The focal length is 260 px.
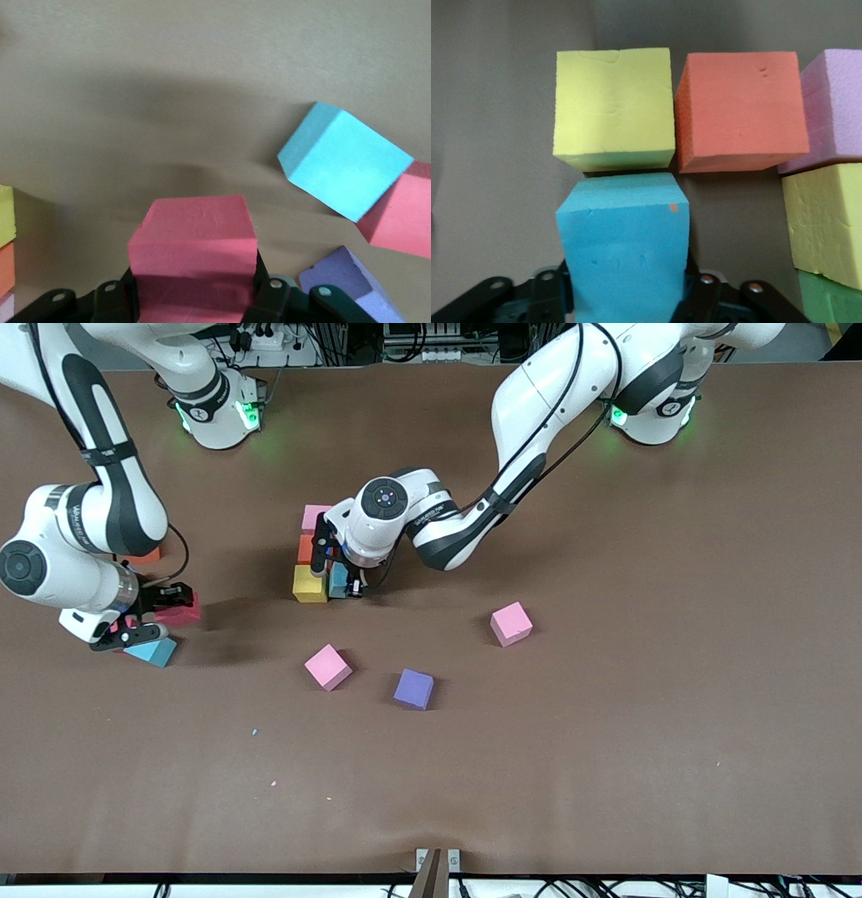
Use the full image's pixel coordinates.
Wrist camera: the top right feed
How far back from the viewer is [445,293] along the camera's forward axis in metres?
0.177

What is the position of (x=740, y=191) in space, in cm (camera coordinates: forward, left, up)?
(19.0, -6.7, -2.0)

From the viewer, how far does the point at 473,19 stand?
0.213 m

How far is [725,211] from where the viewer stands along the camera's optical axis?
0.614 ft

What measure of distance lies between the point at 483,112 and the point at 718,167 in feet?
0.591

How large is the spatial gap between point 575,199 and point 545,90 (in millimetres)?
116

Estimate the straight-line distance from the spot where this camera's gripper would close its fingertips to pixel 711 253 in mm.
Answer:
57

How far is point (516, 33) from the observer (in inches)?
8.29

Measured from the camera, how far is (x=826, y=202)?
5.67 inches

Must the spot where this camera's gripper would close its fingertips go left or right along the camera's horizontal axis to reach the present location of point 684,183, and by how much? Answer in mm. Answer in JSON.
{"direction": "right", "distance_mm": 37}

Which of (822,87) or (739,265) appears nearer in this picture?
(822,87)

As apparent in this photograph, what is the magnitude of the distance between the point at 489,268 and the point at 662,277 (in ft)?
0.436

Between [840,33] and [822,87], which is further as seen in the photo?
[840,33]

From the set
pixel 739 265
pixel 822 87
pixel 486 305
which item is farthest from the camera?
pixel 739 265

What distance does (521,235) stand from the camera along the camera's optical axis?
18.4 cm

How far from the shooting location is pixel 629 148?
5.25 inches

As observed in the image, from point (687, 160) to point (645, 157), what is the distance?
0.080ft

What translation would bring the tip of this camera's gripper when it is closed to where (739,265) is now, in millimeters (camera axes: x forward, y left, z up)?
(17, -73, -9)

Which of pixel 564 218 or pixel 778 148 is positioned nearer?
pixel 564 218

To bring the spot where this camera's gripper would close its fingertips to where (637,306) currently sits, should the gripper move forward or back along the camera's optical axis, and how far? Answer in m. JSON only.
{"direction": "back", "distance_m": 0.043}

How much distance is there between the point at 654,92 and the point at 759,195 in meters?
0.111

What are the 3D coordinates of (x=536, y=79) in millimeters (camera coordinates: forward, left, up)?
(204, 88, 67)

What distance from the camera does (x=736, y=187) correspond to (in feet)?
0.624

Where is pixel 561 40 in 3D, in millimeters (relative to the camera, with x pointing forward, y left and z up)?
(210, 70, 100)

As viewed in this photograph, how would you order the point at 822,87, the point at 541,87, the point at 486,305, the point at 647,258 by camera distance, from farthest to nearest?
the point at 541,87, the point at 822,87, the point at 647,258, the point at 486,305

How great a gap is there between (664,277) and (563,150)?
7.9cm

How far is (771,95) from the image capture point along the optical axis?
0.140 metres
